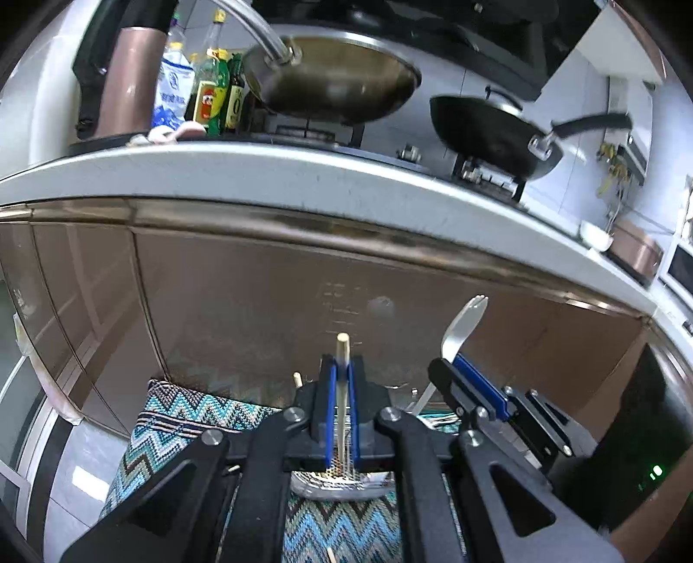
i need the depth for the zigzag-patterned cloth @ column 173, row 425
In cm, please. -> 28.1 centimetres.
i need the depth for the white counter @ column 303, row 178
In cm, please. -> 19.2 centimetres.
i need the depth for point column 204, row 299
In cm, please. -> 25.7 centimetres.
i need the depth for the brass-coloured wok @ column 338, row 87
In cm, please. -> 31.6 centimetres.
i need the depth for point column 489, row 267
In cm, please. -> 25.2 centimetres.
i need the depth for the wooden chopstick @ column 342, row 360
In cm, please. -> 11.7 centimetres.
